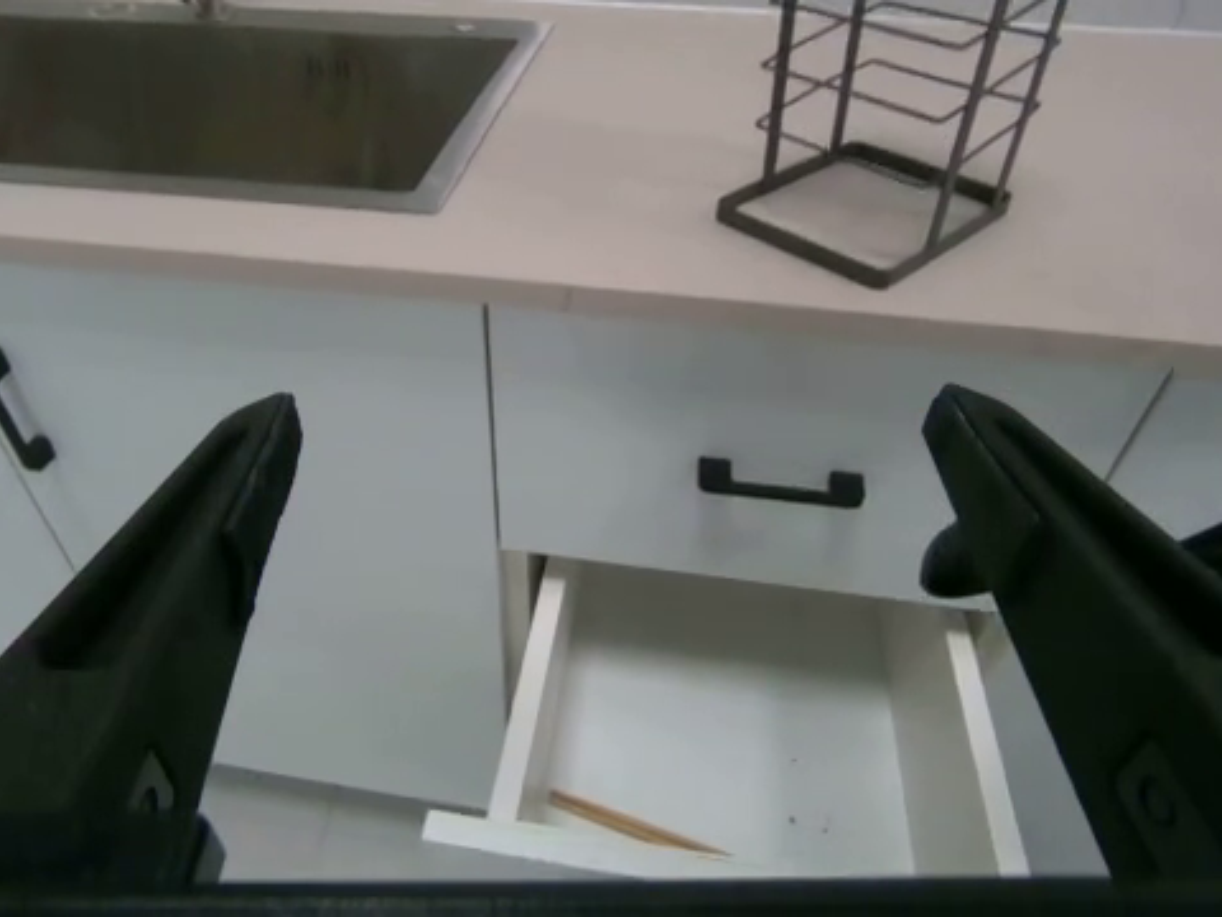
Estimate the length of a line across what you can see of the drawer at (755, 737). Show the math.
Actual size ≈ 32.2 cm
Opposite edges: (512, 707), (1002, 769)
Size in the image = sqrt((1002 - 512)^2 + (769 - 707)^2) = 494 px
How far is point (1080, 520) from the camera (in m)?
0.10
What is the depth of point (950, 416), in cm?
12.6
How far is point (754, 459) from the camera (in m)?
0.52
